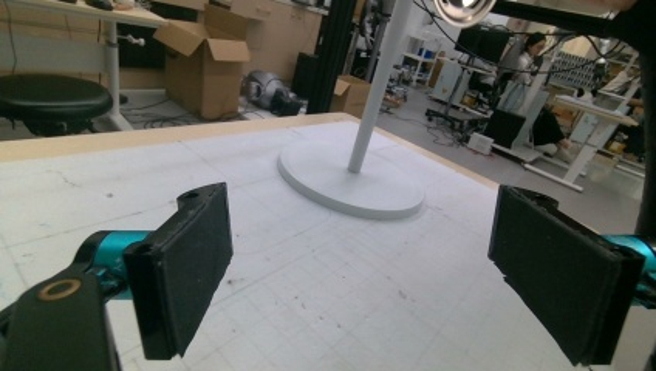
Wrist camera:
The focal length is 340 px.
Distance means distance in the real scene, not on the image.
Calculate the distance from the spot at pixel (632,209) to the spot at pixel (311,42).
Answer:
~3.32 m.
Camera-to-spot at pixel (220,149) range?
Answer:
~0.46 m.
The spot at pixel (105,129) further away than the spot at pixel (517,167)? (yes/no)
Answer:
No.
